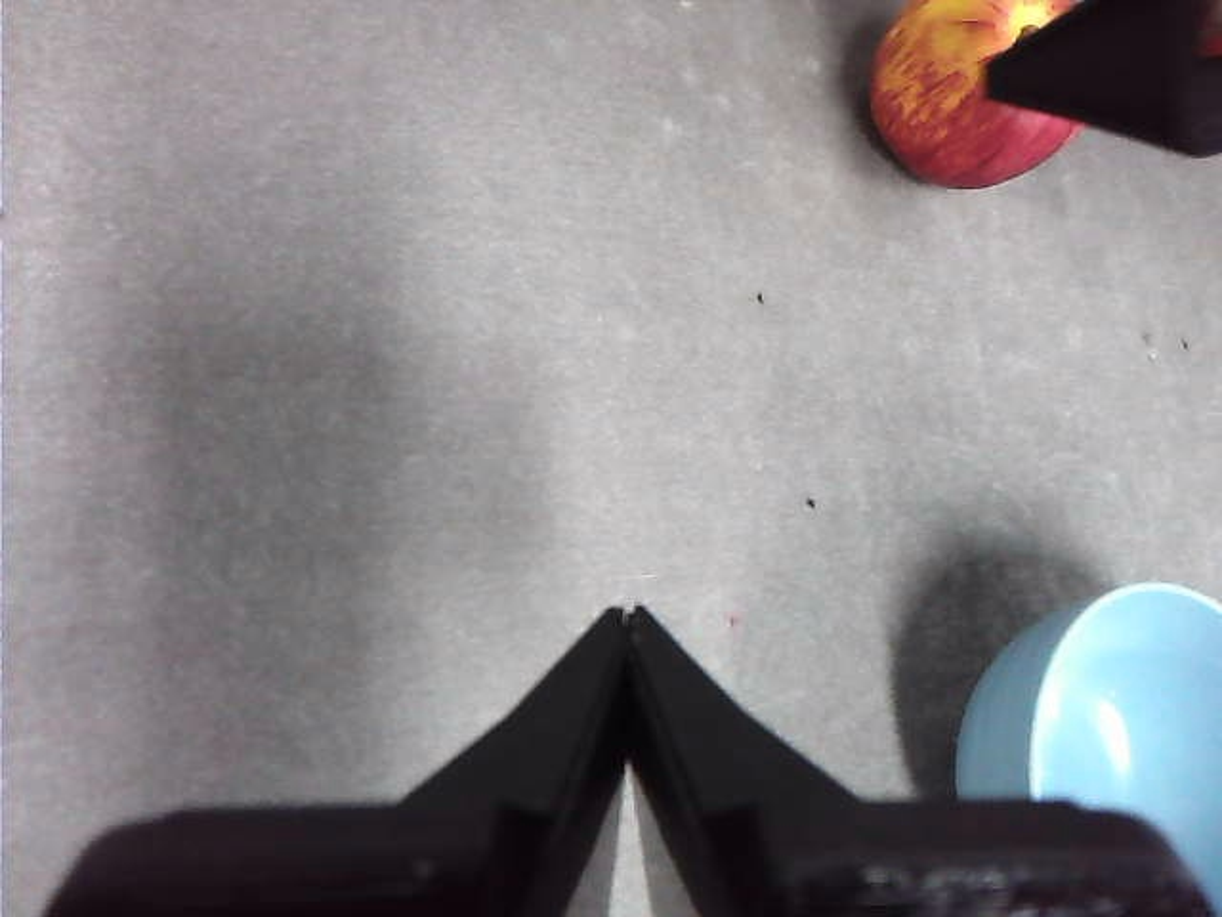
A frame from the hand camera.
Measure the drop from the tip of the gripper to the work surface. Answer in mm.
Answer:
106 millimetres
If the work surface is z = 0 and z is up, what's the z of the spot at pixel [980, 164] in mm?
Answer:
30 millimetres
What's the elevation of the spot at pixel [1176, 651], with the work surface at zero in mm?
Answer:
36 millimetres
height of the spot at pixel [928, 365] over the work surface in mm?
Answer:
0 millimetres
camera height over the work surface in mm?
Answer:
231 millimetres
